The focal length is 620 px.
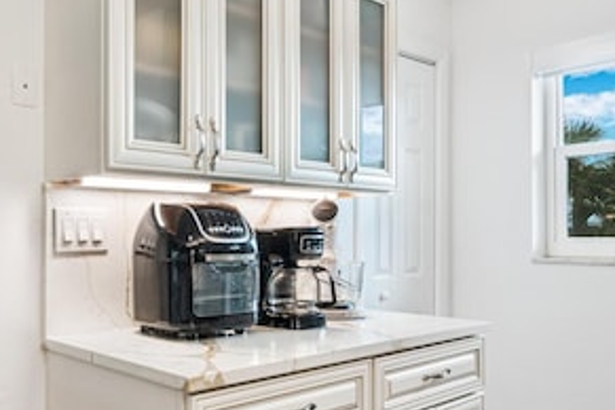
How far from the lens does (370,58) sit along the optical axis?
2361mm

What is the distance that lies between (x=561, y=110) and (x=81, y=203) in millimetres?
2361

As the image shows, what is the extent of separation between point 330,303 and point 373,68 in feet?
2.83

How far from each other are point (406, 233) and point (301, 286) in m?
1.20

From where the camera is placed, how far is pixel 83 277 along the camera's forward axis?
5.63ft

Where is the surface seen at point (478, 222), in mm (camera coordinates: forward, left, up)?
(3306, -812, -100)

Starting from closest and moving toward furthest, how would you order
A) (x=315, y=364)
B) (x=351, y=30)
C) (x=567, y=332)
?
(x=315, y=364)
(x=351, y=30)
(x=567, y=332)

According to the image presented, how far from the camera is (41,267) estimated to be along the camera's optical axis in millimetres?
1627

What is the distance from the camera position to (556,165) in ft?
10.5

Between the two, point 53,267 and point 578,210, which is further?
point 578,210

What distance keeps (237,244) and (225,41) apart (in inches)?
22.9

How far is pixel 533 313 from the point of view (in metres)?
3.12

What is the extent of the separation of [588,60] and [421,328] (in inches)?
63.5

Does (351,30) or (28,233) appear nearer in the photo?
(28,233)

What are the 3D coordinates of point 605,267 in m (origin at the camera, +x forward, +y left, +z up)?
(2.94, -1.23, -0.28)

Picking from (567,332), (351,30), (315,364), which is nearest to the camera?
(315,364)

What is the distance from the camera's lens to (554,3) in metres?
3.14

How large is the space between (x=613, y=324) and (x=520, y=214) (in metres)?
0.61

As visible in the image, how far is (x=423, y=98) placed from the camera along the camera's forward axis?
333 centimetres

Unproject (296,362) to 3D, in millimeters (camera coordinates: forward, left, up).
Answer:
(1485, 32, -379)

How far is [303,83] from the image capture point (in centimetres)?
206

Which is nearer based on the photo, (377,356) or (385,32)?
(377,356)

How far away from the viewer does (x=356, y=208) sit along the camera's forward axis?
2.88 metres
